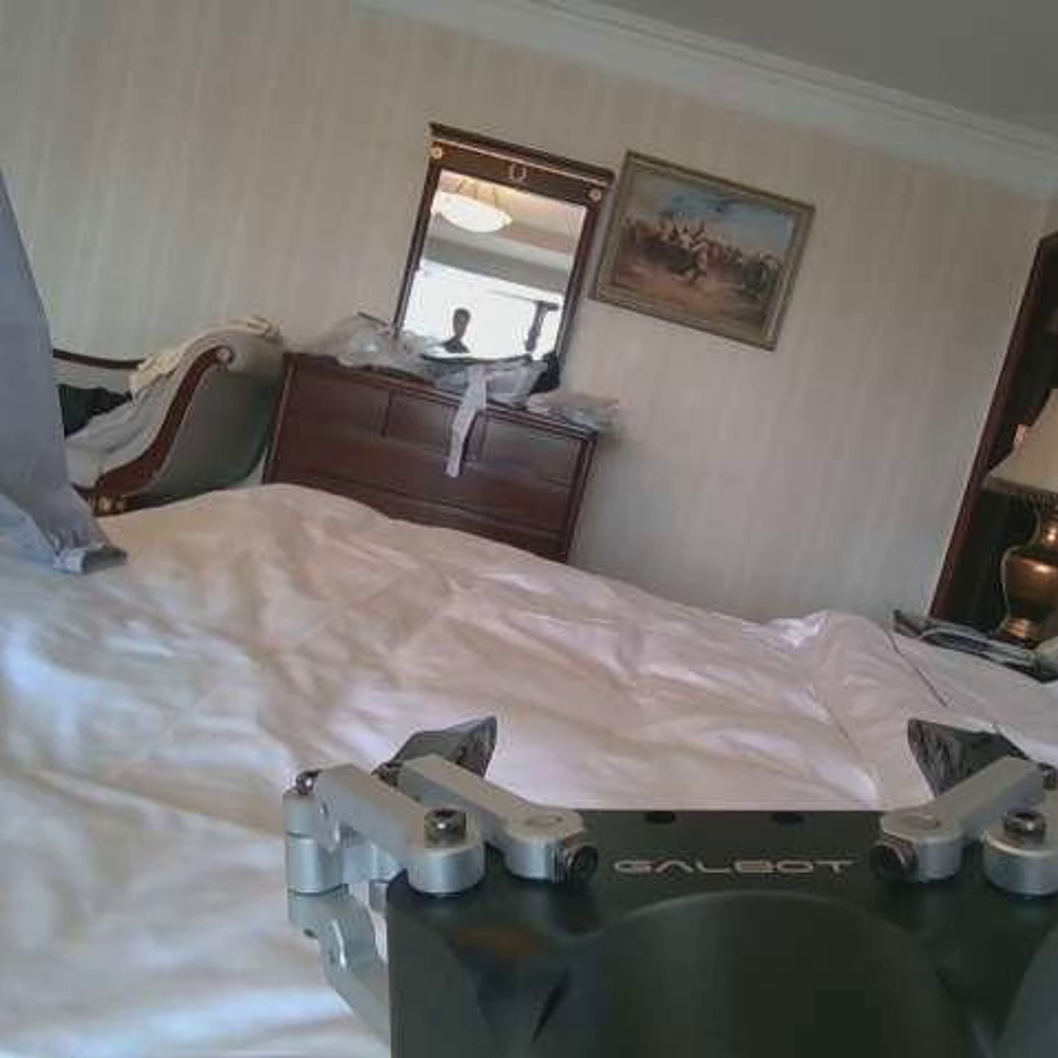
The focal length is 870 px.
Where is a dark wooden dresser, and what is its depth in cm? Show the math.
Pixel: (365, 436)
Edges: (277, 415), (581, 495)
Apparent size = √((581 - 277)² + (495 - 415)²) = 314 px
Physical size ≈ 114.9 cm
Distance = focal length · physical size / apparent size = 870 · 114.9 / 314 = 318.4 cm
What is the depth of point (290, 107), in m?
3.498
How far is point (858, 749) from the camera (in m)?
1.013
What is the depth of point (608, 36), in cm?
350.9
